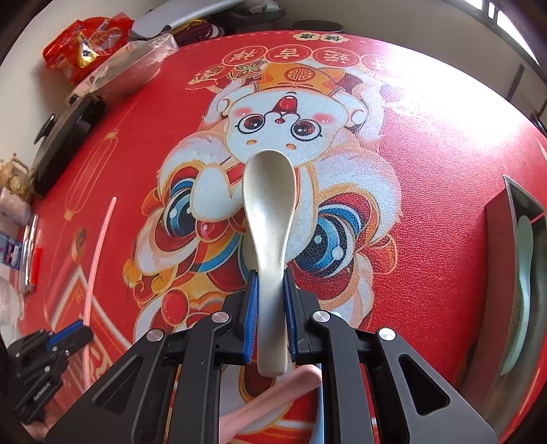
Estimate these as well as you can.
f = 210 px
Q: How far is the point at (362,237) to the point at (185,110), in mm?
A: 238 mm
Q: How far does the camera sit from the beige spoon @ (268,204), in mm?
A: 133 mm
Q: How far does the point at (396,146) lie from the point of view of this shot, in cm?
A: 15.2 cm
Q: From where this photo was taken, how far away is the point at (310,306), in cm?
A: 8.7 cm
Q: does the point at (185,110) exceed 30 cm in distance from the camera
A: No
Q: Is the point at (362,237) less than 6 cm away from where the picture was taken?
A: No
